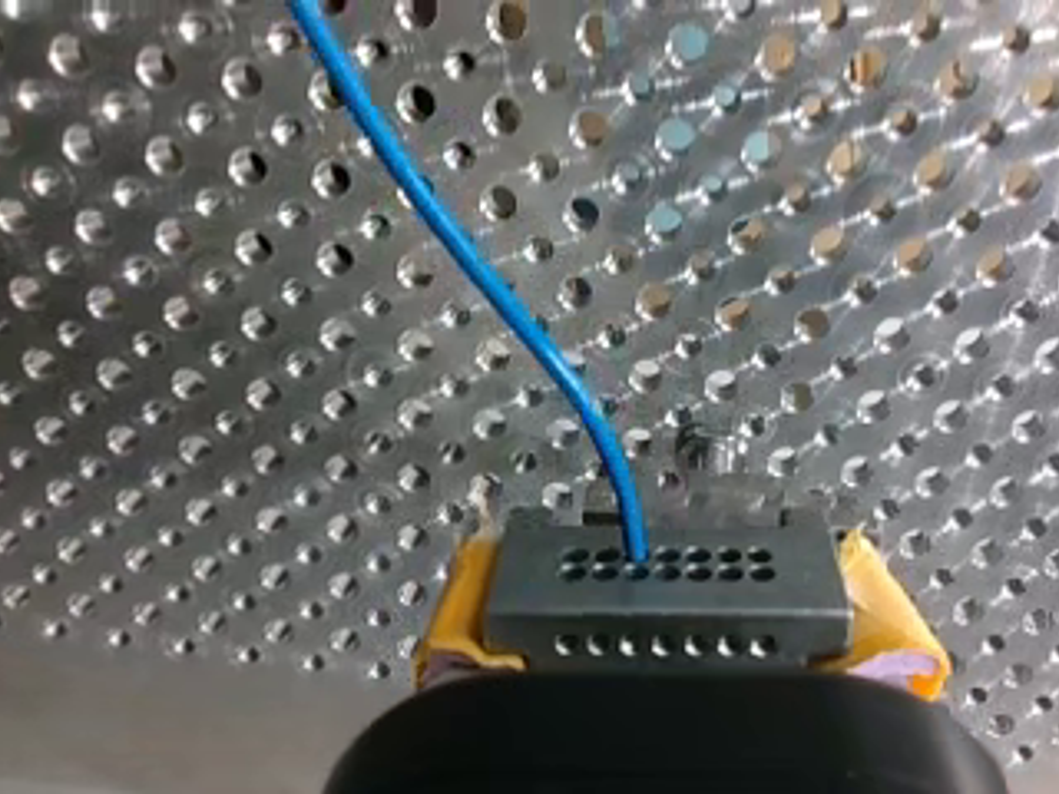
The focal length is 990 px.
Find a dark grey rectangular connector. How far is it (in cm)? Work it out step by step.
Position in the image: (733, 600)
Opposite edges: (491, 589), (845, 593)
Span in pixels = sqrt((845 - 491)**2 + (593 - 589)**2) = 354 px
Physical span ~ 4.4 cm
Depth = focal length * physical span / span in pixels = 990 * 4.4 / 354 = 12.3 cm
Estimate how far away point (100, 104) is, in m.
0.235
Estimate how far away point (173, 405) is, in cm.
27.1
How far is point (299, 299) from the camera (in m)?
0.256
